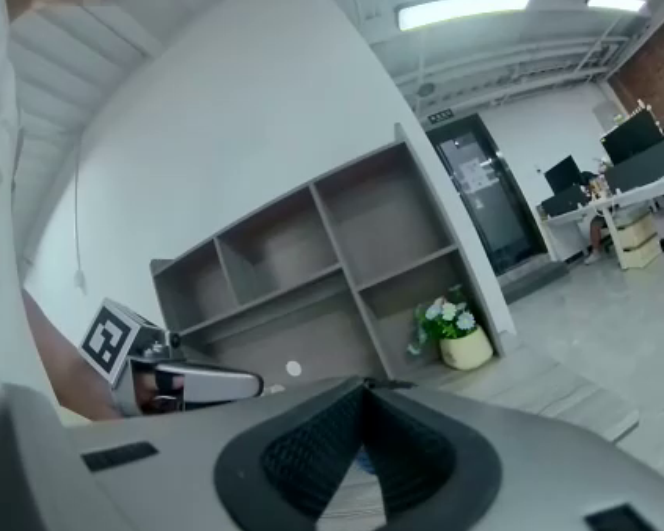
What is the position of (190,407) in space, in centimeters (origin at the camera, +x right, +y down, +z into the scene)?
(-15.2, 14.9, 21.4)

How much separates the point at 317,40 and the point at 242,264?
36.13 inches

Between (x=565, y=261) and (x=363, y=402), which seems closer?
(x=363, y=402)

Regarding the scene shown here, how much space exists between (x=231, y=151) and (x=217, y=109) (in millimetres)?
252

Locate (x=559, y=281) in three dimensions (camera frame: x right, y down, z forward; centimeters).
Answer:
(294.3, 25.0, 225.1)

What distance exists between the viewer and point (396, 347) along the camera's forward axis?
630 mm

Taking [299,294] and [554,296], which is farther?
[554,296]

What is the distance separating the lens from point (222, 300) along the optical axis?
2.578ft

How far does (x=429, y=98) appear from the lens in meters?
2.562

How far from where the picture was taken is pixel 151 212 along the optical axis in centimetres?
91.5

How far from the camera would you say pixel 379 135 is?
0.655 metres

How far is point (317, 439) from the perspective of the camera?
0.072 m

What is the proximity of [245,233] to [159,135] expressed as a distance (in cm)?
81.5

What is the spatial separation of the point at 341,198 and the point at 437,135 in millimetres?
3494

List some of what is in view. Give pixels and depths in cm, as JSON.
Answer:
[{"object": "shelf", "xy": [314, 253], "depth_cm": 69.9}]

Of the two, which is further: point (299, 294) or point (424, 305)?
point (299, 294)

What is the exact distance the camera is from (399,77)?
82.35 inches

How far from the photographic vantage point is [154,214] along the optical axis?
908 mm
